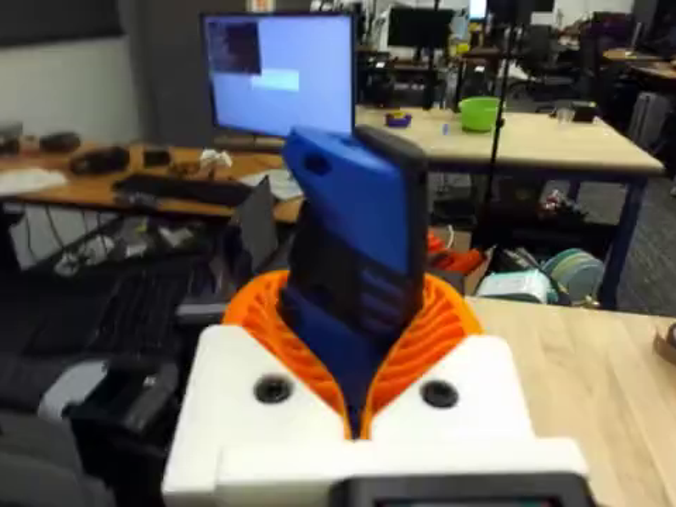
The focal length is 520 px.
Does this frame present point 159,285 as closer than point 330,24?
Yes

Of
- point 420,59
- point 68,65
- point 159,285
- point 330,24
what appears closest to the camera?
point 159,285

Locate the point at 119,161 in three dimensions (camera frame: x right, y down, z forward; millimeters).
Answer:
(-856, -362, 2011)

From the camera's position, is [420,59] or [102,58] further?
[420,59]

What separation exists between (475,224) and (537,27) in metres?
4.739

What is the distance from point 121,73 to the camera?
3.567 meters

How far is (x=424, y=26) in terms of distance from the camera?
512.9 cm

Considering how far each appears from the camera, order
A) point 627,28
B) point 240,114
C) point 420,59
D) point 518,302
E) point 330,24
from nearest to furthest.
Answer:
1. point 518,302
2. point 330,24
3. point 240,114
4. point 420,59
5. point 627,28

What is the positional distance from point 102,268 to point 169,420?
2.320 ft

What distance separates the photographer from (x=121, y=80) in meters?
3.570

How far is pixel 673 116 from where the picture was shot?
17.431ft

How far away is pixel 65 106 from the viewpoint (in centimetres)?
298.8

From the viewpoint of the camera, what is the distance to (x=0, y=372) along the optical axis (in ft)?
1.316

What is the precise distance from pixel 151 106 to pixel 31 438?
368.8 cm

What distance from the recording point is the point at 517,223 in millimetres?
2830

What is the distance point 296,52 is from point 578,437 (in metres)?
1.340

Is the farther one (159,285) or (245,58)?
(245,58)

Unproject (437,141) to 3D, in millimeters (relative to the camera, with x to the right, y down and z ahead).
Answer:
(529, -598, 2739)

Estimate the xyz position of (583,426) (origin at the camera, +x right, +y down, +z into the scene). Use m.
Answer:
(0.330, 0.232, 0.694)

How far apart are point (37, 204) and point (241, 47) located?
85.5 cm

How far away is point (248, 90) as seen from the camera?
1803 mm

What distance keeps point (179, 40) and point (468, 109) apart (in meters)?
1.954

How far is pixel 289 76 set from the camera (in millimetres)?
1655
